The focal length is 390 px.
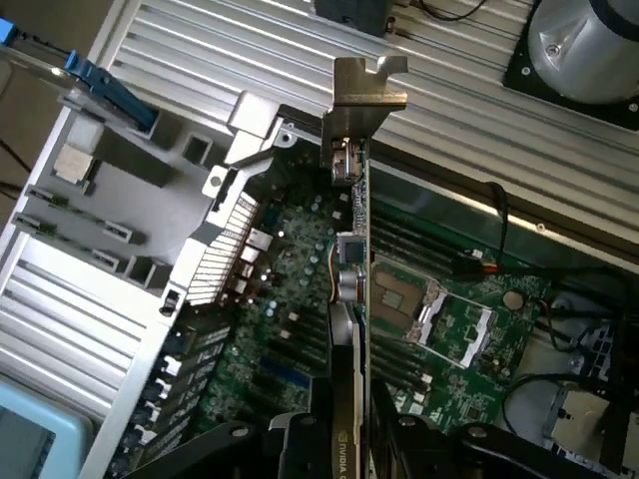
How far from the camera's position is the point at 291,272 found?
429mm

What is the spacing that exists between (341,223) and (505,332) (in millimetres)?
203

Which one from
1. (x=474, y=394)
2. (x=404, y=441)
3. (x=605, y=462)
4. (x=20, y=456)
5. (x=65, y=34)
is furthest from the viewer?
(x=65, y=34)

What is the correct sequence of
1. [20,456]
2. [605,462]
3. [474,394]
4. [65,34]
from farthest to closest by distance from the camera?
1. [65,34]
2. [20,456]
3. [474,394]
4. [605,462]

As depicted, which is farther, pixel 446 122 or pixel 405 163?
pixel 446 122

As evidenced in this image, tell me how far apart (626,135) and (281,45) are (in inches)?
16.07

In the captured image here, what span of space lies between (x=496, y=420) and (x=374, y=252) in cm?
21.1

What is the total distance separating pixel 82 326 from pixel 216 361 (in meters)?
0.18

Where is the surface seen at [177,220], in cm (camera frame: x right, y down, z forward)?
(-16.7, -2.9, 46.4)

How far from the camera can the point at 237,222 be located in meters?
0.36

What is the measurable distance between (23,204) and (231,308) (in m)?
0.31

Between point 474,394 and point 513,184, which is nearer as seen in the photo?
point 474,394

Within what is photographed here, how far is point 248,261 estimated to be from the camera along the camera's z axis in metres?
0.41

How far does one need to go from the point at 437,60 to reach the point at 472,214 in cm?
25.0

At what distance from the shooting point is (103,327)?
18.44 inches

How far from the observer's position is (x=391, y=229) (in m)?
0.42

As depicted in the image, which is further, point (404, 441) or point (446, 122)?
point (446, 122)

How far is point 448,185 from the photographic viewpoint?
271 mm

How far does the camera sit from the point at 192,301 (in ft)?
1.14

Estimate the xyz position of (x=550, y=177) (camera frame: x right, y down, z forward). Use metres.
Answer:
(0.258, -0.075, 0.434)

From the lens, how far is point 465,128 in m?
0.45

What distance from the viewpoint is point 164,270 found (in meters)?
0.44

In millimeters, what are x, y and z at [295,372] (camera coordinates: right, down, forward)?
(-25, 136, 415)
